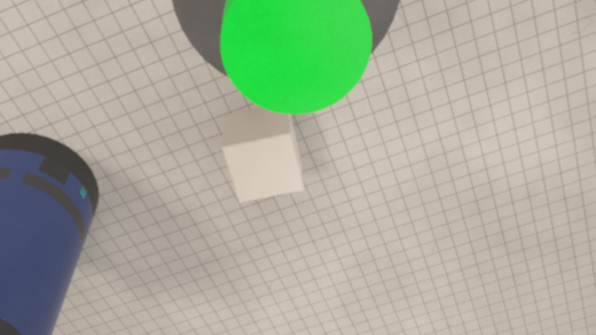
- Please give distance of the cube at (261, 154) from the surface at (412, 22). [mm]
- 84 millimeters.
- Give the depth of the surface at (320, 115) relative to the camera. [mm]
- 283 millimeters.
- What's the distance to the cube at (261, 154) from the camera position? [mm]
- 258 millimeters.
